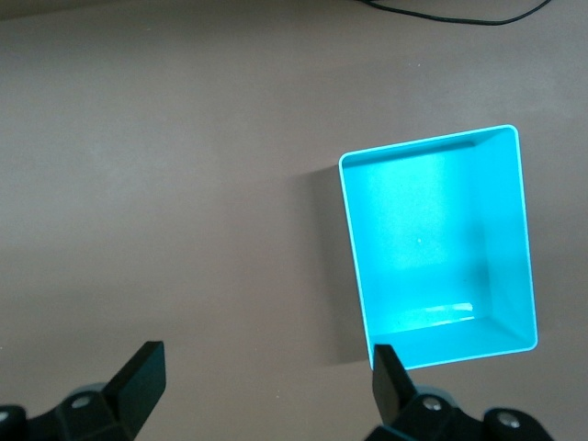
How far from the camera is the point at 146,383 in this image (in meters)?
0.131

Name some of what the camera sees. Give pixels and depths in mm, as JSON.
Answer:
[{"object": "bin", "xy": [519, 239], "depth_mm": 507}]

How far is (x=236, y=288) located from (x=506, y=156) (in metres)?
0.454

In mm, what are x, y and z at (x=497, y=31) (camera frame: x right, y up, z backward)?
(307, 290, -537)

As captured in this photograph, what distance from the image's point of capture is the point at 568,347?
600 mm

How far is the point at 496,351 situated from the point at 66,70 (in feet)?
2.564

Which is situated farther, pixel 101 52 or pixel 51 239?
pixel 51 239

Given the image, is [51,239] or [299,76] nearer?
[299,76]

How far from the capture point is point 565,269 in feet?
1.911

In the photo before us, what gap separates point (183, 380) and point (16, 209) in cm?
40.4

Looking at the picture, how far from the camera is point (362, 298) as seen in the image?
524 millimetres

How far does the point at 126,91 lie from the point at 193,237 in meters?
0.255

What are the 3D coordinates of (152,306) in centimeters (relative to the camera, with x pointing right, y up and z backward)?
(-24.5, -14.4, -60.4)

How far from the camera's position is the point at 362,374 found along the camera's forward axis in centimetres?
61.3

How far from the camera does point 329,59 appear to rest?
0.547 m

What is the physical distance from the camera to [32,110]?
22.28 inches

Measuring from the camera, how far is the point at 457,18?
0.536 meters
